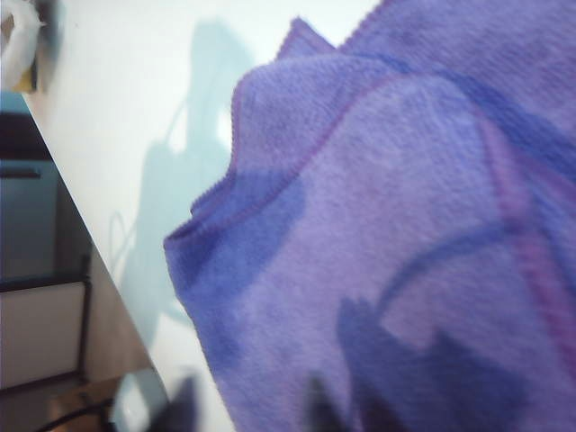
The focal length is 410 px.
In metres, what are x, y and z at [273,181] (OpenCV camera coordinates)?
(-0.008, -0.014, 0.168)

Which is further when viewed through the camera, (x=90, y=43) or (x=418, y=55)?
(x=90, y=43)

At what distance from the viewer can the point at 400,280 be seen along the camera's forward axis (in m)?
0.12

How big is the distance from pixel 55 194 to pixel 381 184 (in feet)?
10.98

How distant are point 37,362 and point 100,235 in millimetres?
3715

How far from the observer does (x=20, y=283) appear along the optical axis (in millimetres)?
3124

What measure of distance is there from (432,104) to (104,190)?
334 millimetres

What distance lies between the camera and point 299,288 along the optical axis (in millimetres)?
160

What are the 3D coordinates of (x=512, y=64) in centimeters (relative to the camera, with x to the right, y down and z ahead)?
(5.4, -3.7, 10.1)

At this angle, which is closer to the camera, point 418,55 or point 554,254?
point 554,254

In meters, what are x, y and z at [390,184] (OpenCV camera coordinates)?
(0.030, -0.009, 0.125)

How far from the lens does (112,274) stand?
36.9 cm

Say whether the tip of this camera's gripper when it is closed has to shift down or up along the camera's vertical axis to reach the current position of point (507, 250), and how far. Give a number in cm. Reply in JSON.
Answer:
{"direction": "up", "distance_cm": 2.8}

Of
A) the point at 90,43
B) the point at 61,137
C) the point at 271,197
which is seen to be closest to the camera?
the point at 271,197

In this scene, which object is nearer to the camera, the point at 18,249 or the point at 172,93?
the point at 172,93

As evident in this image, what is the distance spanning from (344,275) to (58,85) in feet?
1.64

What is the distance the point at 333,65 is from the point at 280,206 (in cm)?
5.8

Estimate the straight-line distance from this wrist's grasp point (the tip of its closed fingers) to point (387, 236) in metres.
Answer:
0.06

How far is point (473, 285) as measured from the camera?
10.5cm

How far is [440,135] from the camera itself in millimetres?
111

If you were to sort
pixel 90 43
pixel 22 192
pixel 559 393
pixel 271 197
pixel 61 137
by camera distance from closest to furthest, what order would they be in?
pixel 559 393 → pixel 271 197 → pixel 90 43 → pixel 61 137 → pixel 22 192

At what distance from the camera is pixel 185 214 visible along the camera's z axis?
0.811ft

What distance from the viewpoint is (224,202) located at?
0.19m

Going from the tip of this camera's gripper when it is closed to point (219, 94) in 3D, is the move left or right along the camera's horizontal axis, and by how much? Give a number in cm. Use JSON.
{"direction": "left", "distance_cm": 2.9}

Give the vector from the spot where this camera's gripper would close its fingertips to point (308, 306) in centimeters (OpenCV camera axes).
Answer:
(1.5, -0.2, 6.1)

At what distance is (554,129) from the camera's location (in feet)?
0.31

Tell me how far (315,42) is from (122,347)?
2996 millimetres
